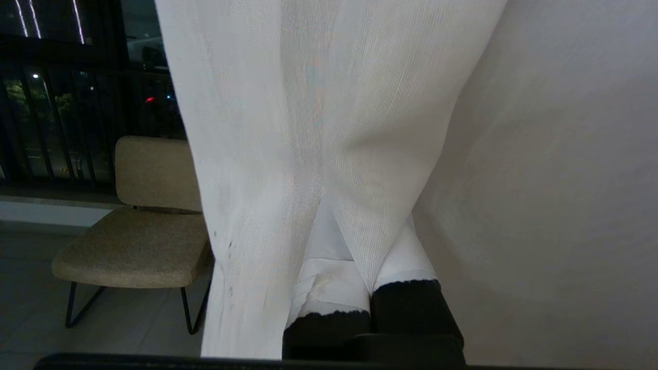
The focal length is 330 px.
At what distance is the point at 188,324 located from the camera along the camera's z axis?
160.8 cm

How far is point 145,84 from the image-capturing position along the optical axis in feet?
5.850

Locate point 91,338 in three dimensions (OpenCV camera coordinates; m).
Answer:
(-1.145, 0.711, 1.547)

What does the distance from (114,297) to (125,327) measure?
0.230m

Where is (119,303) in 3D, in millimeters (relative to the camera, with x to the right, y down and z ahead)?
(-1128, 610, 1727)

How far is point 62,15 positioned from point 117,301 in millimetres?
1485

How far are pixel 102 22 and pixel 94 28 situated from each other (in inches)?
2.06

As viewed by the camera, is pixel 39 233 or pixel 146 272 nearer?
pixel 146 272

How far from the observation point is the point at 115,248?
1549 mm

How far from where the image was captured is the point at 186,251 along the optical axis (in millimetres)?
1580

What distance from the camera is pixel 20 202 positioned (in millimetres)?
2013

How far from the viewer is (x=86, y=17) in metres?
1.614

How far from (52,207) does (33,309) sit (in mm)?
692

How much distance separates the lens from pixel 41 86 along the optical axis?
1.770 m

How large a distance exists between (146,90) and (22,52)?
2.031ft

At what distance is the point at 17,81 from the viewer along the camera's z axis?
1.753 meters

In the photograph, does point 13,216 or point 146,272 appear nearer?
point 146,272

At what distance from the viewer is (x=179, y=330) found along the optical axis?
163.3 cm

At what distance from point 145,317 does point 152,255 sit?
38.9 centimetres

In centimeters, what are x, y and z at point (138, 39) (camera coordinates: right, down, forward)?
(-100.2, -77.7, 168.1)
